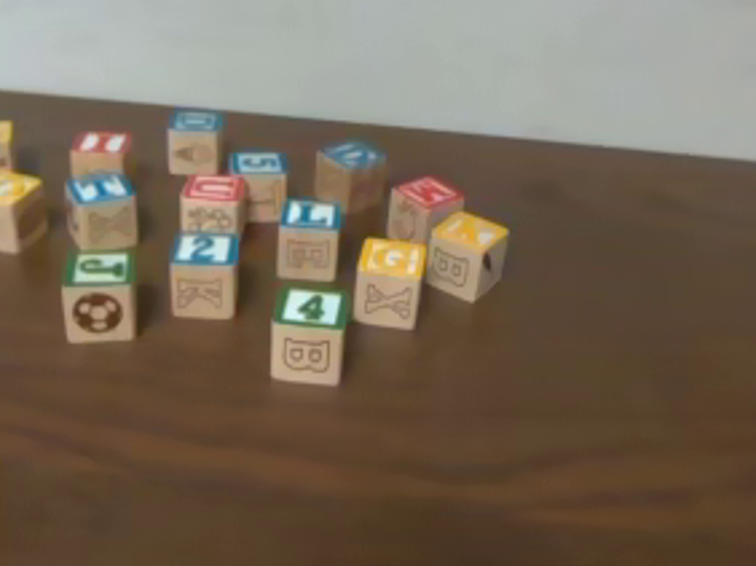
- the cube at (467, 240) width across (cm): 4
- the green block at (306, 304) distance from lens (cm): 38
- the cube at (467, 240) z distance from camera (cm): 43
